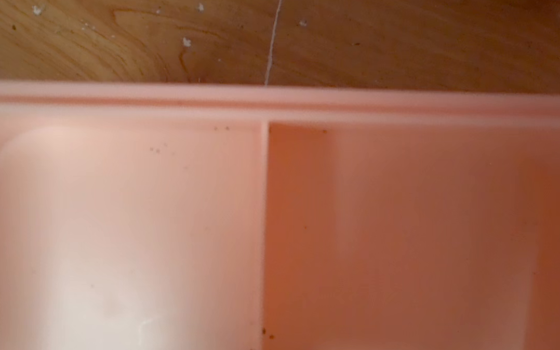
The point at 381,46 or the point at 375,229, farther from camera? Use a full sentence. Comparing how far the point at 381,46 and the point at 375,229 are from the camera, the farther is the point at 381,46.
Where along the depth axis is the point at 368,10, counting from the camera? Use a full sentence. The distance from the camera to the point at 368,10 is 19.6 centimeters.
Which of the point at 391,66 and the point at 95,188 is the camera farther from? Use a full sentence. Out of the point at 391,66 and the point at 95,188, the one further from the camera is the point at 391,66.
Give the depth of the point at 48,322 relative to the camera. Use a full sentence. The camera is separated from the point at 48,322 by 10.0 centimeters.
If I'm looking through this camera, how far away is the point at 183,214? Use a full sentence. The camera is separated from the point at 183,214 by 10.3 centimeters.
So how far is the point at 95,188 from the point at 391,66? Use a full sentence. distance from the point at 95,188 to the point at 391,66 is roughly 16.4 centimeters
